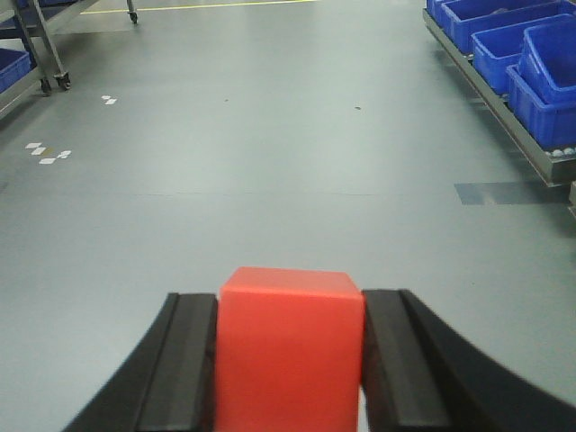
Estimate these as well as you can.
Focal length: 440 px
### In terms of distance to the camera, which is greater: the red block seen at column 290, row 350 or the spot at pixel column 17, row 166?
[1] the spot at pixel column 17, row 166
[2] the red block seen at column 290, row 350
1

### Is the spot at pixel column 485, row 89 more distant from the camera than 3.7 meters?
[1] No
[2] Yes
1

